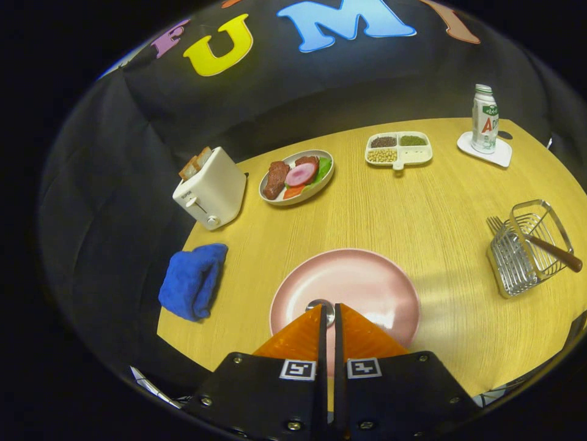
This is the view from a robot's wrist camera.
**Question:** How much more distant than point (222, 318) is point (375, 184)?
**Answer:** It's 2.0 inches deeper.

**Question:** Guess how far point (239, 216) is from the lens.
**Answer:** The camera is 19.5 inches from point (239, 216).

**Question:** Checking: how far is the pink plate near (364, 282) from point (271, 278)?
**Answer:** I get 6.2 inches.

**Question:** Report the point-to-point distance between point (358, 127) and point (271, 145).
**Answer:** I get 12.8 inches.

**Question:** Can you see whether the pink plate near (364, 282) or point (271, 145) is farther from the camera?
**Answer:** Point (271, 145) is deeper.

